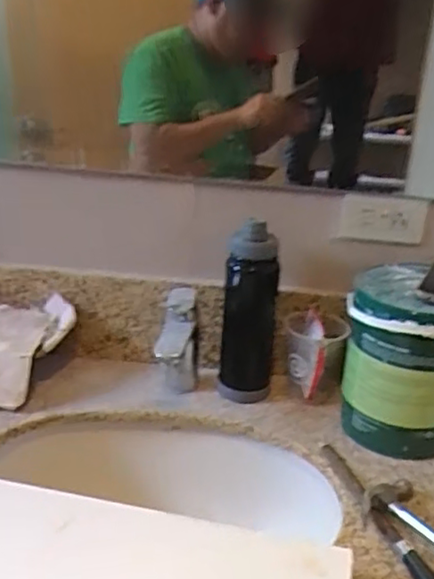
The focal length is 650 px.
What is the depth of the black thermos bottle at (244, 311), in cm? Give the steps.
Edges: (255, 219), (242, 403)
Physical size ~ 27.1 cm
Size in pixels = sqrt((255 - 242)**2 + (403 - 219)**2) = 184 px
Distance = focal length * physical size / size in pixels = 650 * 27.1 / 184 = 95.7 cm
